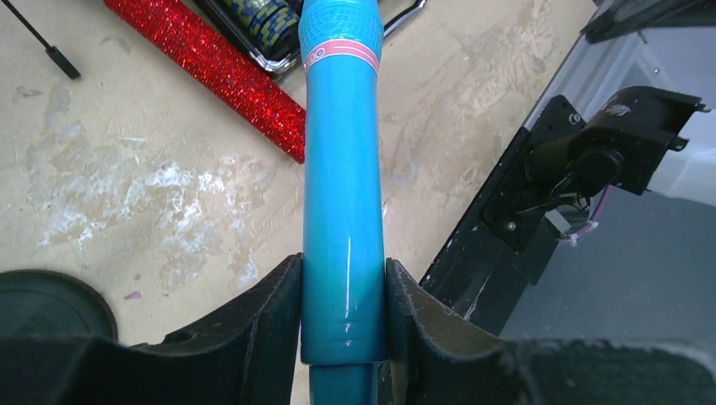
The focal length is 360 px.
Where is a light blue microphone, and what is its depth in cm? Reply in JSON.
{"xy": [344, 337], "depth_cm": 11.9}
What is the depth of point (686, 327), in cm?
52.0
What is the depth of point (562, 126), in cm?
44.3
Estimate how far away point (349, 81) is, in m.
0.160
